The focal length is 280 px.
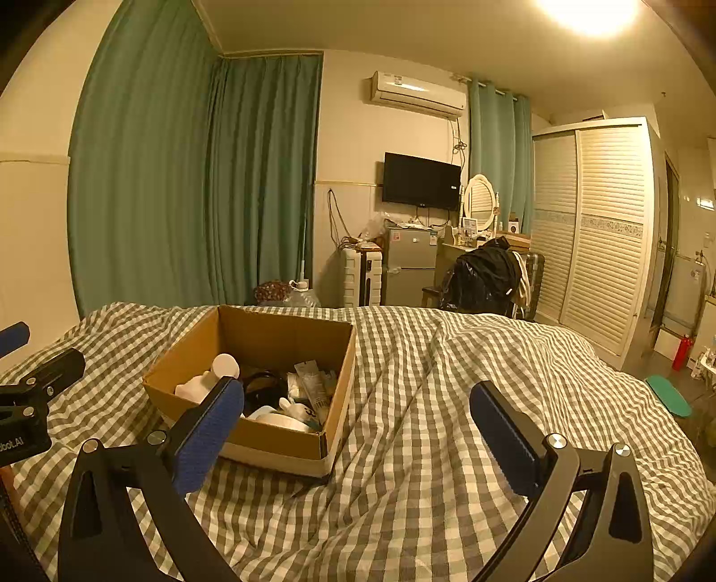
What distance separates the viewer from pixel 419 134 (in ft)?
7.032

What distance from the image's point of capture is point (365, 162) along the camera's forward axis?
215.6 cm

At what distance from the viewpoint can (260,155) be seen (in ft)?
6.692

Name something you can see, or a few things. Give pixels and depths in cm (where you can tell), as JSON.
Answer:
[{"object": "bottle", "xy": [219, 371]}, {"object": "bedspread", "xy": [447, 403], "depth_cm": 32.1}]

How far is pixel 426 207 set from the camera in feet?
7.645

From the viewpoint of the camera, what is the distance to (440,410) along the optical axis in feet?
1.017

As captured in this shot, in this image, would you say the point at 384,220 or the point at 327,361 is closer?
the point at 327,361

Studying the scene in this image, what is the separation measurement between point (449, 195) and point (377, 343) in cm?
222.9

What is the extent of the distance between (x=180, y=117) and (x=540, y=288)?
3.469 meters

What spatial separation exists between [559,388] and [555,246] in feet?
8.391

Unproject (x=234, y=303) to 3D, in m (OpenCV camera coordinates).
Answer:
(-1.114, 0.031, 2.323)

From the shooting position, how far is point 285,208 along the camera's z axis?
2244 millimetres

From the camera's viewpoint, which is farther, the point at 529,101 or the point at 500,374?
the point at 529,101

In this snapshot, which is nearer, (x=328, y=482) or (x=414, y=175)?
(x=328, y=482)

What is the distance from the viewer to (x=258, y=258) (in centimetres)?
232.0

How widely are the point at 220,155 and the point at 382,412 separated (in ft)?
7.928

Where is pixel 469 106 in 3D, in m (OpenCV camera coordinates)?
(1.125, -1.939, 2.107)

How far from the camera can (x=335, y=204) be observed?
2223mm
